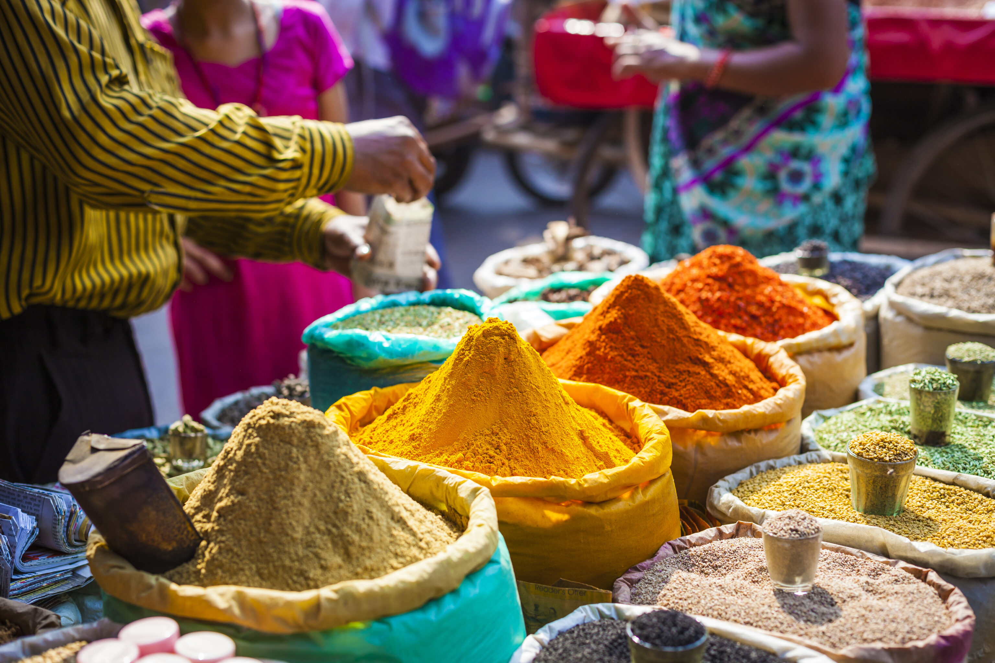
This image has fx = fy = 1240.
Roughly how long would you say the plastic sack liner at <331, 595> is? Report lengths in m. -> approximately 0.37 meters
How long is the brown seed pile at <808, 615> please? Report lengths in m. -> approximately 0.33 meters
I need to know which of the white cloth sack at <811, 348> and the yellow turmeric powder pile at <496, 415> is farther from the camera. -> the white cloth sack
